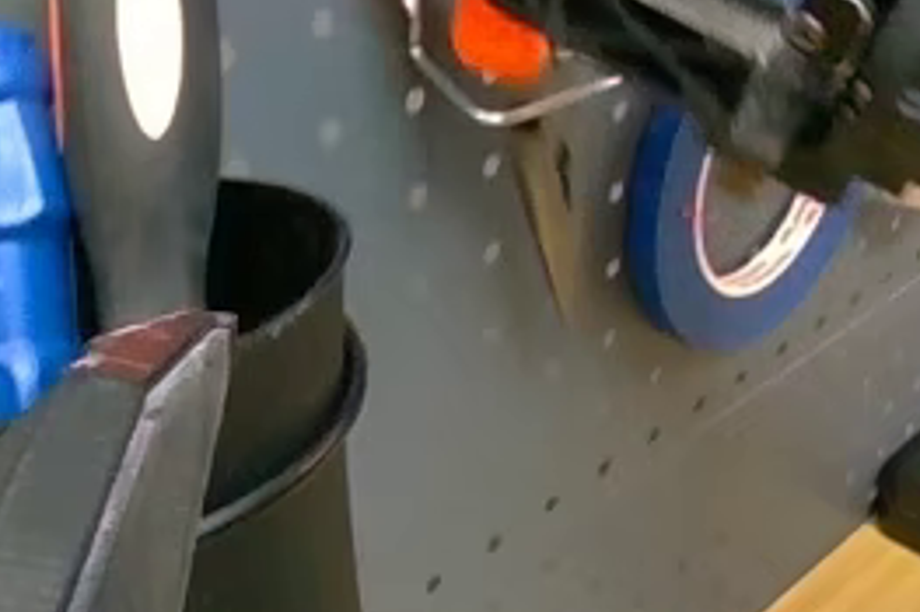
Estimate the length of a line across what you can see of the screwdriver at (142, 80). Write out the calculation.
True size ≈ 2.4 cm
Edge pixels: (57, 80), (218, 80)
Apparent size = 218 − 57 = 161 px
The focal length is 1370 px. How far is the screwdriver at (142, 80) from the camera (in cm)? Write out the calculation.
Distance = focal length × true size ÷ apparent size = 1370 × 2.4 ÷ 161 = 20.4 cm
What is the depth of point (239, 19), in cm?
26.8
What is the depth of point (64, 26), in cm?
20.9
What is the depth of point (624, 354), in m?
0.395
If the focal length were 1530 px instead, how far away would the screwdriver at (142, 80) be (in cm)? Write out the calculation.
Distance = focal length × true size ÷ apparent size = 1530 × 2.4 ÷ 161 = 22.8 cm
